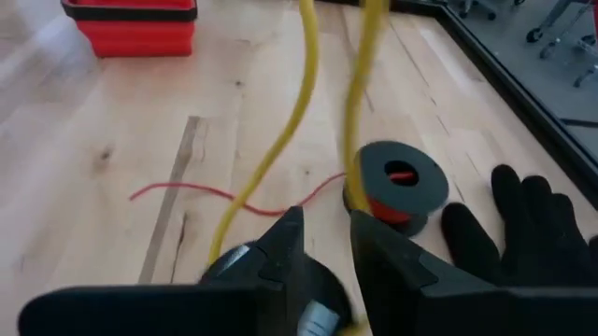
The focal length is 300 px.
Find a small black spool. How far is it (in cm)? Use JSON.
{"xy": [405, 197], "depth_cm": 19.7}
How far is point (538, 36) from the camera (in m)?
2.643
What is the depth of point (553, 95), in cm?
205.9
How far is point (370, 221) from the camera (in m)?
0.093
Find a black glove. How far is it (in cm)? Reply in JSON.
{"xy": [548, 258], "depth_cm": 20.1}
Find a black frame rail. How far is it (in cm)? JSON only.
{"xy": [570, 153], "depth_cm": 29.0}
